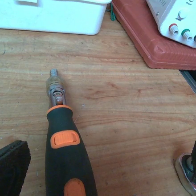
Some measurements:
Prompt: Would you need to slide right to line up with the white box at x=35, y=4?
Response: No

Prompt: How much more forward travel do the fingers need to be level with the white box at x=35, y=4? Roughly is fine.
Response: About 8 inches along the axis.

